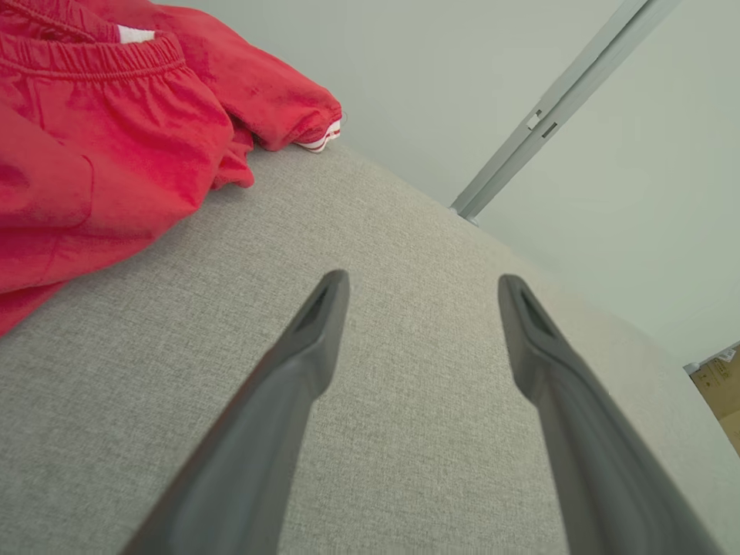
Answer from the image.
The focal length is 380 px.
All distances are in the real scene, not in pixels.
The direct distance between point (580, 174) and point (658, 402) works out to 46.1 centimetres.
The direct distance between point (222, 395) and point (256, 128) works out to 18.5 centimetres.
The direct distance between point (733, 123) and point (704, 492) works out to 64.0 centimetres.
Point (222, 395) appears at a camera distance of 18.1 centimetres.
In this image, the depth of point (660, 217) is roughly 72.8 centimetres.
